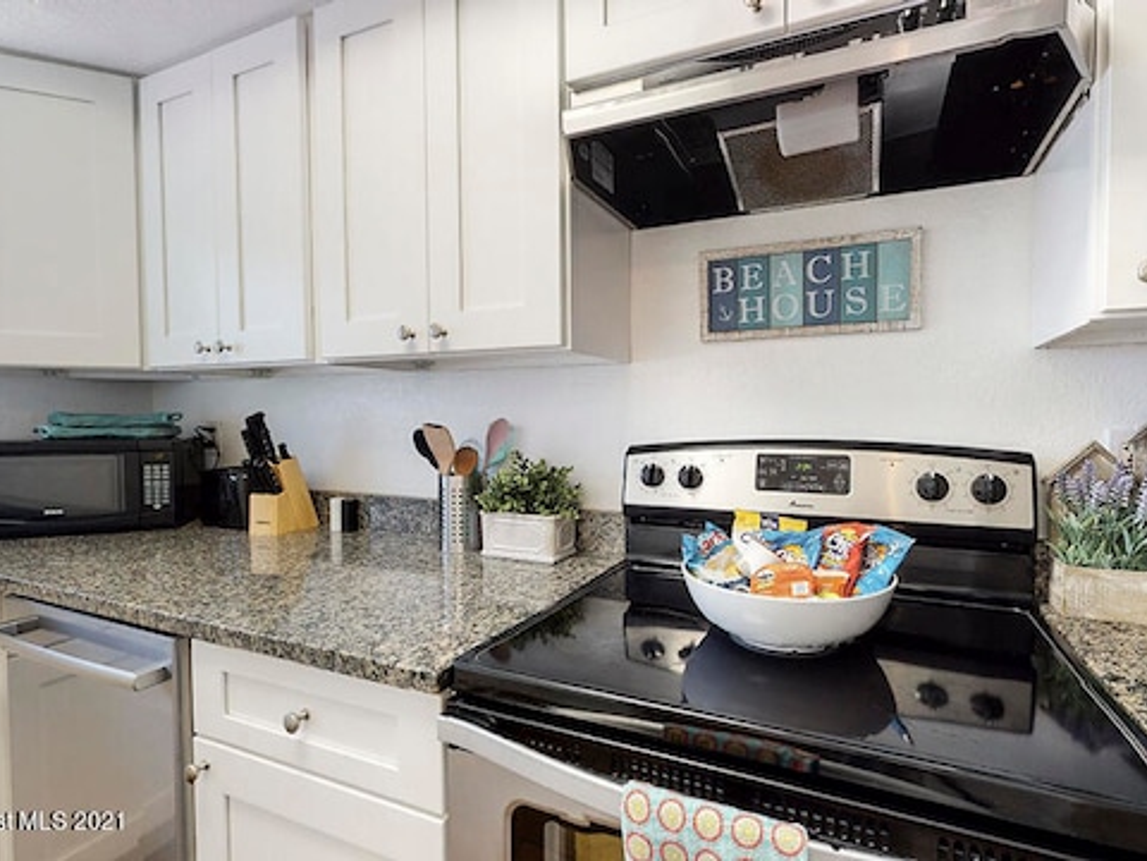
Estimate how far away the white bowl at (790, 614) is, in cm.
83.4
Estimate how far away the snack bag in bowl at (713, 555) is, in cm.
97.7
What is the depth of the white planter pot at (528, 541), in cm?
138.7
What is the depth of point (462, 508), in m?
1.487
